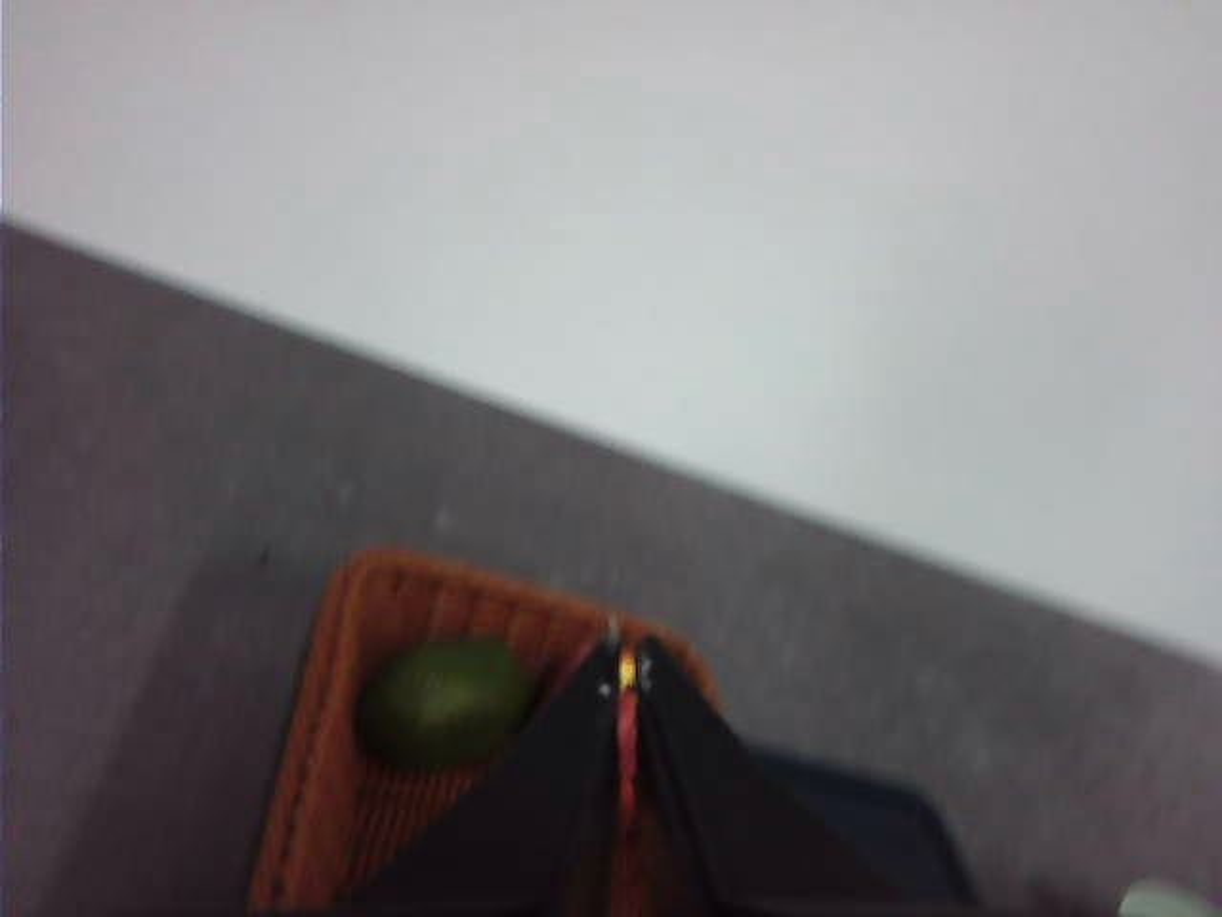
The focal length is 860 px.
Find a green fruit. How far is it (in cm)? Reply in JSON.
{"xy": [443, 702], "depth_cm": 36.3}
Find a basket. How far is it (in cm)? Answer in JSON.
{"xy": [335, 747], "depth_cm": 33.0}
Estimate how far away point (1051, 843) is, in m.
0.590
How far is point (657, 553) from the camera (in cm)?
66.6
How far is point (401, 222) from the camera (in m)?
0.656
